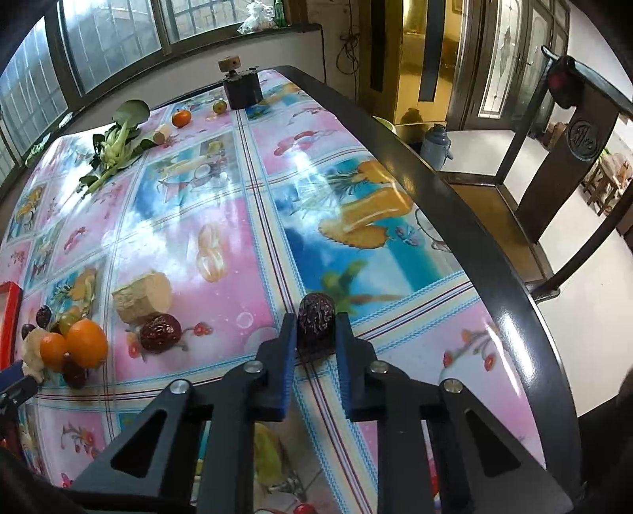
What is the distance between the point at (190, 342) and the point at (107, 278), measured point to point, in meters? Around 0.119 m
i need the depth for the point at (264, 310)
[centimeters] Around 13.6 cm
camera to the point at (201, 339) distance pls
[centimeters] Around 12.8 cm
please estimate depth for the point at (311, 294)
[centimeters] Around 12.9 cm
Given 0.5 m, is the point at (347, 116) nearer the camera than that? Yep
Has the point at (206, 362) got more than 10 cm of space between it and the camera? Yep
